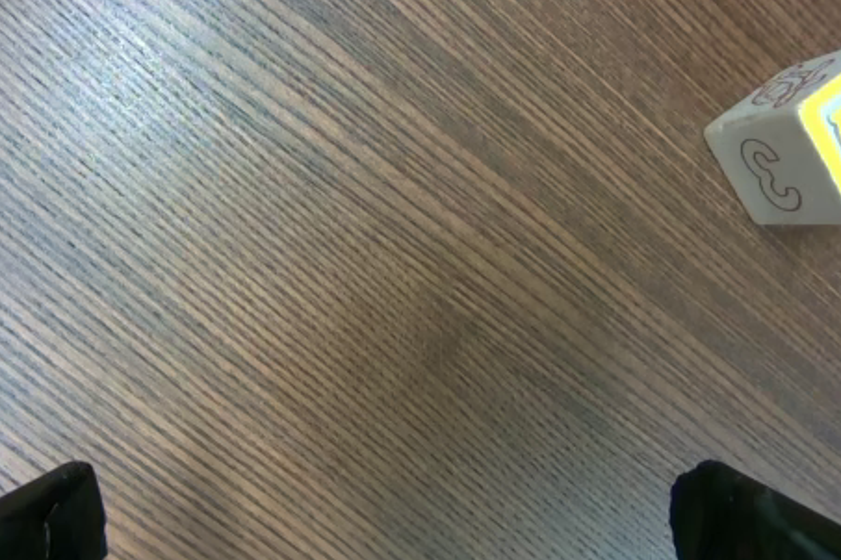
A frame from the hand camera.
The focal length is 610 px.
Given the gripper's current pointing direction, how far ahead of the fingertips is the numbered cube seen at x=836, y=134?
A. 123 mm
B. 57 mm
B
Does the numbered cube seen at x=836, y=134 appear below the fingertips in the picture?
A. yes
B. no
B
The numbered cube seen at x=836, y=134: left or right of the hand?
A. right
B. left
A
